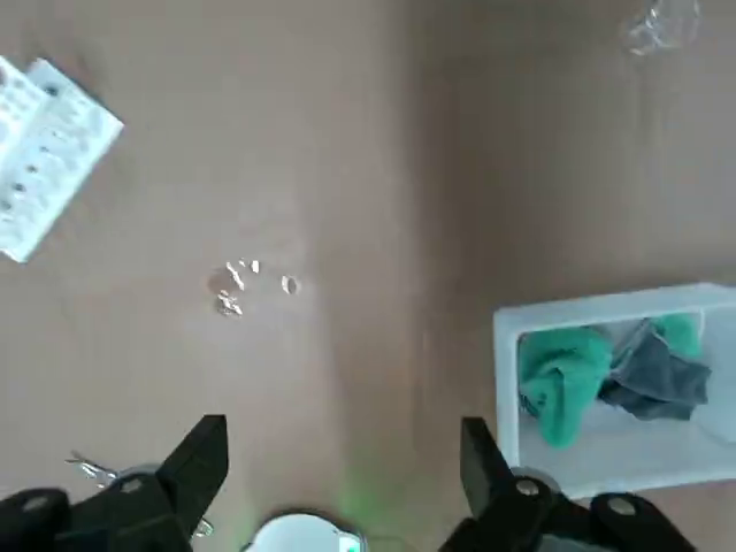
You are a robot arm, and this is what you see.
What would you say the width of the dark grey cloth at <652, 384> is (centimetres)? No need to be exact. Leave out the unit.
12
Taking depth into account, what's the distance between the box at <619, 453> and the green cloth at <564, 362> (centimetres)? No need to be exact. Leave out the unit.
17
